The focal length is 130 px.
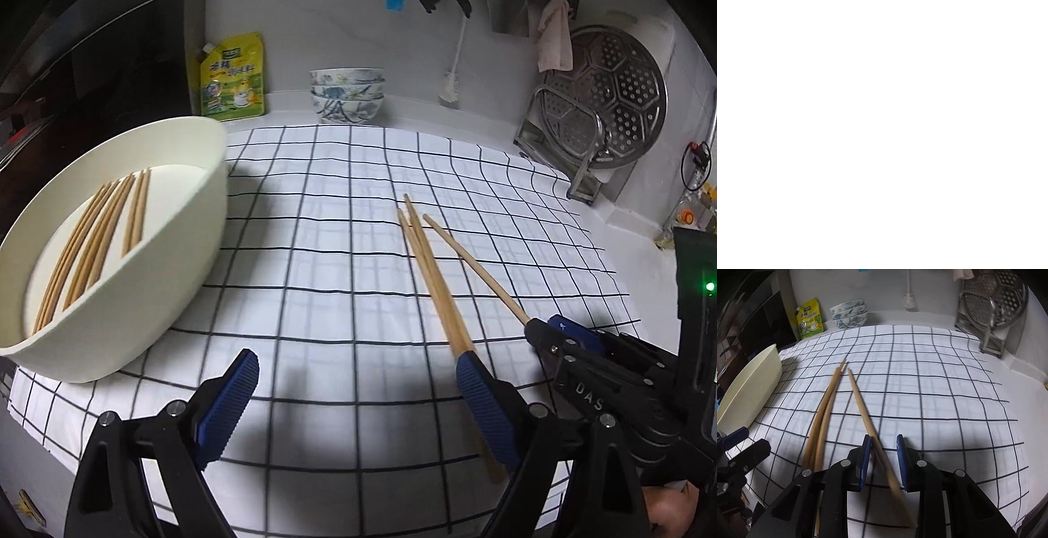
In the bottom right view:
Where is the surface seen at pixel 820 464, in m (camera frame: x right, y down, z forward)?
(-0.069, 0.059, 0.118)

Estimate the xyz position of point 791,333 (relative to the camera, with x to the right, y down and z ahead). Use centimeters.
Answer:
(-40.4, -34.0, 37.3)

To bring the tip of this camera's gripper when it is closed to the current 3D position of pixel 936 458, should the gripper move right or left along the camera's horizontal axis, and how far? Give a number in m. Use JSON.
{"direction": "right", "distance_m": 0.052}

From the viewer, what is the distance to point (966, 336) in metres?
0.222

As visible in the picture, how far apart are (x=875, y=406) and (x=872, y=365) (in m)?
0.093

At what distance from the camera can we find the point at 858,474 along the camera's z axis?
0.071 m

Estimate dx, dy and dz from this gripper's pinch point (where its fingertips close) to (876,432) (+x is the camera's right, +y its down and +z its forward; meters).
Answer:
(-0.008, -0.012, 0.009)

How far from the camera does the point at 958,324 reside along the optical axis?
33.3 cm

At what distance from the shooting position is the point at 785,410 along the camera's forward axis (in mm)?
171

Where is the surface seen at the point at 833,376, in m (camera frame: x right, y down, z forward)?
(-0.085, -0.058, 0.202)

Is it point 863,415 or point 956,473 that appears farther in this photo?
point 863,415

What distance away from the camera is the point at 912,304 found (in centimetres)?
33.0

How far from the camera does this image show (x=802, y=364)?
26.0 cm

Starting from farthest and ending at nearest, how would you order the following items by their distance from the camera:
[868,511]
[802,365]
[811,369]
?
[802,365]
[811,369]
[868,511]

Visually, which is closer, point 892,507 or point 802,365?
point 892,507

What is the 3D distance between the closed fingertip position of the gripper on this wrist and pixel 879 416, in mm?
37

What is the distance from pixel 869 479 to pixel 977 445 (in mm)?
125

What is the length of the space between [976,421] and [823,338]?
42.9 cm

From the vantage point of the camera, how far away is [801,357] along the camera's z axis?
291mm

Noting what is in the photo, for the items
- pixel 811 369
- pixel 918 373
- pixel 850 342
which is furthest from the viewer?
pixel 850 342

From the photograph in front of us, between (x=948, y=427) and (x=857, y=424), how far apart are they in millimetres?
107

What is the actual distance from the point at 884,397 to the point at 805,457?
0.125m

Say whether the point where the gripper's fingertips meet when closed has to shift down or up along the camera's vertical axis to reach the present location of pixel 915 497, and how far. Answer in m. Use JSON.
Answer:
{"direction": "down", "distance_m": 0.043}

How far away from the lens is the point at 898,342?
0.262 meters

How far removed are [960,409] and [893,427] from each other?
0.091 meters

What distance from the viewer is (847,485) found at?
0.064 metres

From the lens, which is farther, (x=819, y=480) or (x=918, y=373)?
(x=918, y=373)
